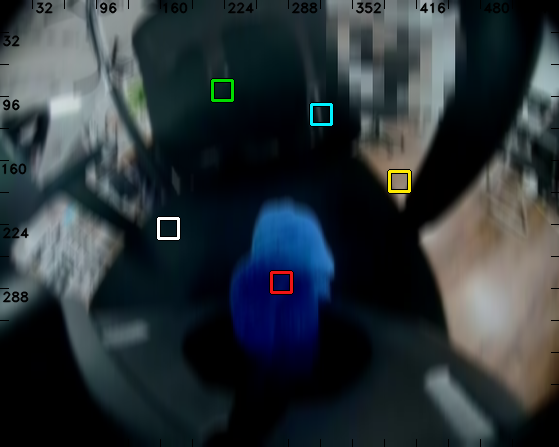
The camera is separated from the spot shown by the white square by 24.7 centimeters.
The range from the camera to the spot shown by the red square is 6.7 centimeters.
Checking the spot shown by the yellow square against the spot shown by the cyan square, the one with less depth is the spot shown by the cyan square.
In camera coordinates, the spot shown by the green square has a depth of 20.0 centimeters.
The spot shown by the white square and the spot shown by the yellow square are 148.7 centimeters apart.
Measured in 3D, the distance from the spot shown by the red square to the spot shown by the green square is 31.8 centimeters.
